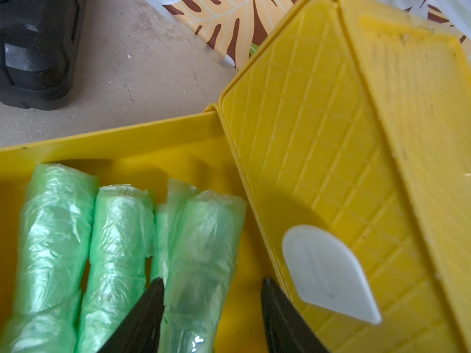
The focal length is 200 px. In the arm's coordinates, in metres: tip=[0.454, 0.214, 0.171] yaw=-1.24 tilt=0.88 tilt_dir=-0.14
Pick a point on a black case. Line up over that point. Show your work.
Black case: at (17, 38)
Where the gripper would land: (200, 283)
Error right in the picture ≈ -0.122 m
Error up in the picture ≈ 0.150 m
Picture right, in the arm's axes = (cos(yaw), sin(yaw)) = (cos(-1.24), sin(-1.24)) = (0.325, -0.946)
Picture up, in the arm's axes = (-sin(yaw), cos(yaw)) = (0.946, 0.325)
Move = error right × picture right + error up × picture up = -0.122 × (0.325, -0.946) + 0.150 × (0.946, 0.325) = (0.102, 0.164) m
New position = tip + move = (0.454, 0.214) + (0.102, 0.164) = (0.556, 0.378) m
Distance to move = √(0.102² + 0.164²) = 0.193 m
Lined up to begin with (within 0.02 m)? 0.193 ≥ 0.02, so no
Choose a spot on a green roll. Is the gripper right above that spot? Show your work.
Green roll: at (123, 222)
Where the gripper would land: (200, 283)
Error right in the picture ≈ -0.038 m
Error up in the picture ≈ 0.030 m
Picture right, in the arm's axes = (cos(yaw), sin(yaw)) = (cos(-1.24), sin(-1.24)) = (0.325, -0.946)
Picture up, in the arm's axes = (-sin(yaw), cos(yaw)) = (0.946, 0.325)
Move = error right × picture right + error up × picture up = -0.038 × (0.325, -0.946) + 0.030 × (0.946, 0.325) = (0.016, 0.046) m
New position = tip + move = (0.454, 0.214) + (0.016, 0.046) = (0.470, 0.260) m
Distance to move = √(0.016² + 0.046²) = 0.049 m
Lined up (within 0.02 m)? 0.049 ≥ 0.02, so no
